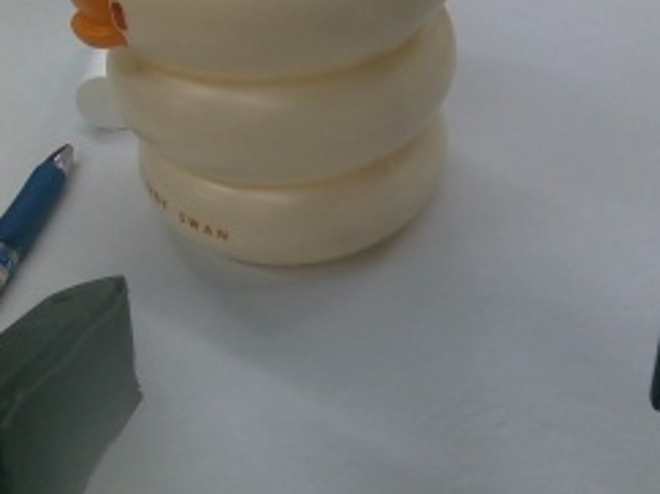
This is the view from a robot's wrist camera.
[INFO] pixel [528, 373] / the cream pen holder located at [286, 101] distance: 4 in
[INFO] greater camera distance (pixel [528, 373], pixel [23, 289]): pixel [23, 289]
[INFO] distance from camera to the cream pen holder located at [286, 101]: 6 in
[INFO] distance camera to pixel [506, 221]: 8 in
